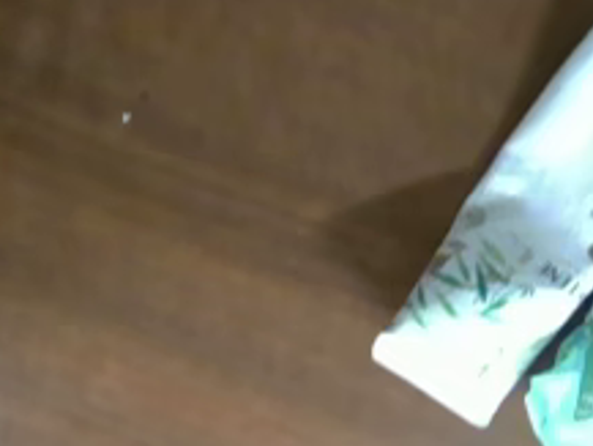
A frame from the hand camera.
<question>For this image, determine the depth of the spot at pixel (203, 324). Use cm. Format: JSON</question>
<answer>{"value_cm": 36.5}</answer>
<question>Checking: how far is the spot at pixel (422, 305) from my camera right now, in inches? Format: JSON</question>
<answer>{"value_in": 12.9}</answer>
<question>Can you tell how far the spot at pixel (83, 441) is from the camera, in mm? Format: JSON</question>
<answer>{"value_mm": 367}</answer>
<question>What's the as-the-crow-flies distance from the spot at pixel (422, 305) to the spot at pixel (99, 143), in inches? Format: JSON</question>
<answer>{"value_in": 5.6}</answer>
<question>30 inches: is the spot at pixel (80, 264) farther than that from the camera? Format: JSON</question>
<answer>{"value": false}</answer>
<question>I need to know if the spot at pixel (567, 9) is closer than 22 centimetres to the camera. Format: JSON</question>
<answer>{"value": false}</answer>
